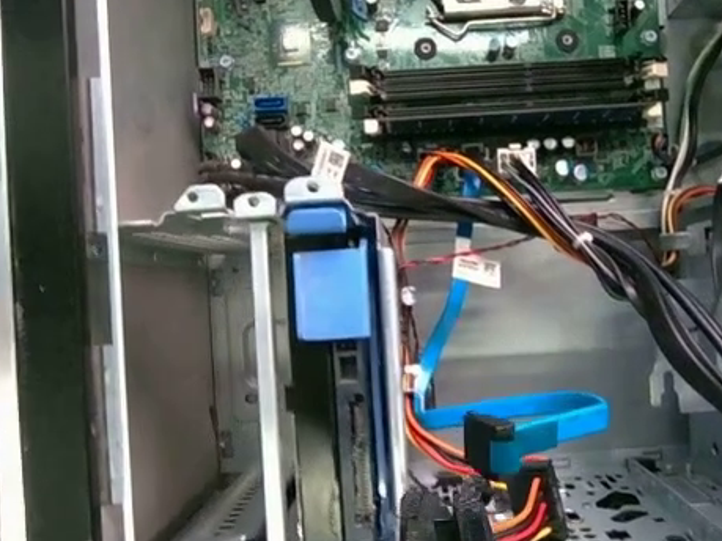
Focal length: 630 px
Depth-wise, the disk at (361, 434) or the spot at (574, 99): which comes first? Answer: disk at (361, 434)
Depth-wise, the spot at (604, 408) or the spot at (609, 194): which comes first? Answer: spot at (604, 408)
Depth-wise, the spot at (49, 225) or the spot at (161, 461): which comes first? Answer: spot at (49, 225)
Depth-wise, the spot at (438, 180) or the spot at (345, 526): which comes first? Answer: spot at (345, 526)
